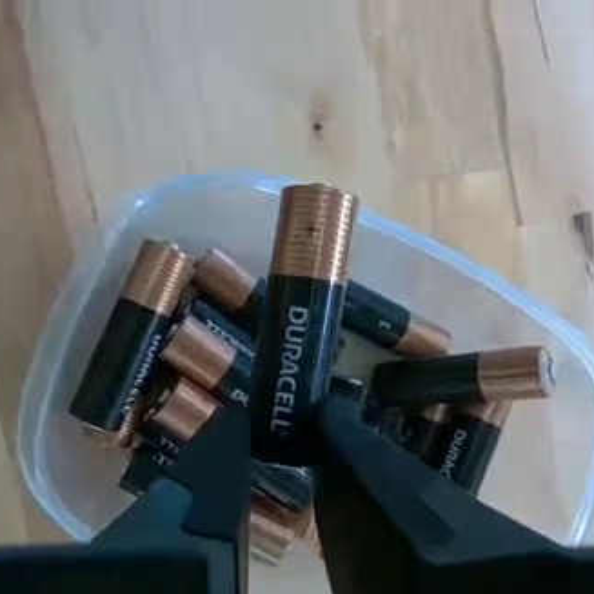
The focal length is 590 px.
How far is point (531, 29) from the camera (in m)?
0.20
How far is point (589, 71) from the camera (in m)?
0.20
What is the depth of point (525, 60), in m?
0.20
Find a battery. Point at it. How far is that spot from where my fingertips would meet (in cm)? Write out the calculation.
Where the fingertips would meet: pixel (292, 428), depth ≈ 10.9 cm
Battery: pixel (117, 375), depth ≈ 14.5 cm
Ahead = object depth − fingertip depth = 14.5 − 10.9 = 3.6 cm
Right of the fingertips ≈ -4.0 cm
Down from the fingertips ≈ -0.7 cm
Distance = √(ahead² + right² + down²) = √(3.6² + (-4.0)² + (-0.7)²) = 5.4 cm
